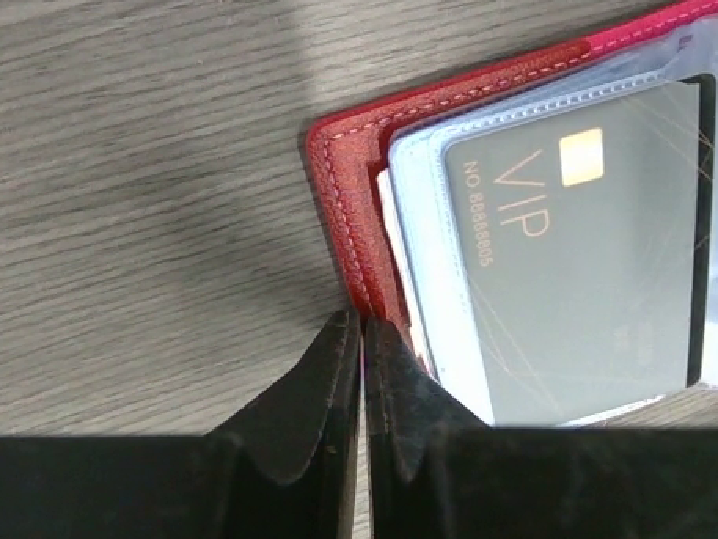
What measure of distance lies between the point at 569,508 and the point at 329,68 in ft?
0.334

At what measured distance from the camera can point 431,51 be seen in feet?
0.410

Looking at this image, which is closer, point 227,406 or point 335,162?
point 335,162

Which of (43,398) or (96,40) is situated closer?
(96,40)

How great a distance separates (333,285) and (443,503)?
10.9 centimetres

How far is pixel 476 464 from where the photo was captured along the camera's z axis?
3.6 cm

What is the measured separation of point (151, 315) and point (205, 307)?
10 mm

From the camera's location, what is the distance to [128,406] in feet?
0.480

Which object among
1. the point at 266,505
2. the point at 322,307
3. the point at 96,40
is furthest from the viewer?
the point at 322,307

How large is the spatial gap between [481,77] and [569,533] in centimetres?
11.0

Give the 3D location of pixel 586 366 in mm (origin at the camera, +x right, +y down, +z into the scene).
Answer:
(56, 24, 168)

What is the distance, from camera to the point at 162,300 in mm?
135

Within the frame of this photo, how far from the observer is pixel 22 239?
120 mm

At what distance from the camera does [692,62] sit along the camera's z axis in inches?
5.37

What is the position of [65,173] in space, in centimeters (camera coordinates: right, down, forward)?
(-5.0, -1.6, 11.6)

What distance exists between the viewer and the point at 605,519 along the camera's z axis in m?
0.032

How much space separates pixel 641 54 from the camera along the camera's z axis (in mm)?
135

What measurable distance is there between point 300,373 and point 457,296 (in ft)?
0.163

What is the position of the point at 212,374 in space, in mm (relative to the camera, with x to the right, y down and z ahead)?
(-32, 23, 149)

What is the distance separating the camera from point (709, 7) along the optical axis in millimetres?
136

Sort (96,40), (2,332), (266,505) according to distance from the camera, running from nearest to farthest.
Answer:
(266,505)
(96,40)
(2,332)

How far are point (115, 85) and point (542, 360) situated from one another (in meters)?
0.111
